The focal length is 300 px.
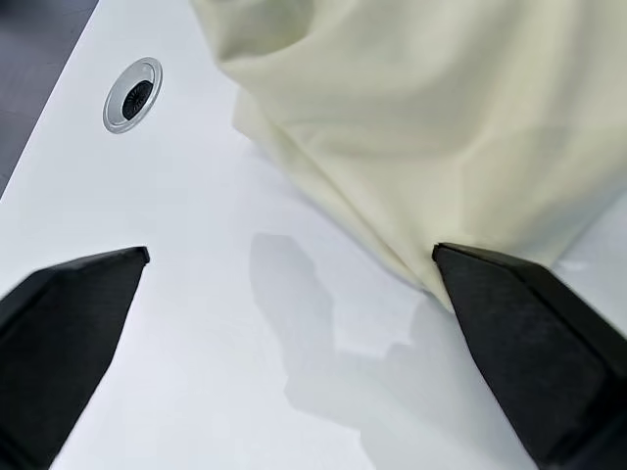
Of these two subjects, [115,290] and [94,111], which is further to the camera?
[94,111]

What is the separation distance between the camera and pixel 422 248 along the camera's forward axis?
97 mm

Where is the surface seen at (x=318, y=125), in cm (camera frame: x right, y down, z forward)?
(0.2, -4.6, 11.1)

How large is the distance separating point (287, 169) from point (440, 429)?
4.17 inches

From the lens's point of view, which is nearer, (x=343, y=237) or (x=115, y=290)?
(x=115, y=290)

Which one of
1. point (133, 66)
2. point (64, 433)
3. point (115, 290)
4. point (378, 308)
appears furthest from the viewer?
point (133, 66)

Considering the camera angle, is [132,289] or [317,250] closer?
[132,289]

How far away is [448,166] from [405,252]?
3.3cm

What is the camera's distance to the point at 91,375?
0.240 ft

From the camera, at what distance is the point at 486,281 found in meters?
0.072

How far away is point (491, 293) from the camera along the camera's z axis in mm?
71

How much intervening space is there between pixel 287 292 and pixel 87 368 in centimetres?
7.8

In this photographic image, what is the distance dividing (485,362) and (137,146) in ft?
0.851

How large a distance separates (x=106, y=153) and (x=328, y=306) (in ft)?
0.794

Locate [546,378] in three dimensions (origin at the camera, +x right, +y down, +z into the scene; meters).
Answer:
(0.044, 0.025, 0.056)

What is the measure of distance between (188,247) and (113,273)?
0.093 m

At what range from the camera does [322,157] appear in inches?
4.37

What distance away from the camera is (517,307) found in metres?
0.063

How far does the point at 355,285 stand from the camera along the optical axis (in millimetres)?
124

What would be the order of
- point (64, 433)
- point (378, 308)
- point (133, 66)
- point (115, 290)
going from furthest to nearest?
point (133, 66), point (378, 308), point (115, 290), point (64, 433)

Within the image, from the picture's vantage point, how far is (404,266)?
9.8cm

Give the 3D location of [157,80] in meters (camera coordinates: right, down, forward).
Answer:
(-0.128, -0.137, 0.243)

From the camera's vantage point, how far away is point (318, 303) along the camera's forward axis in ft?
0.422
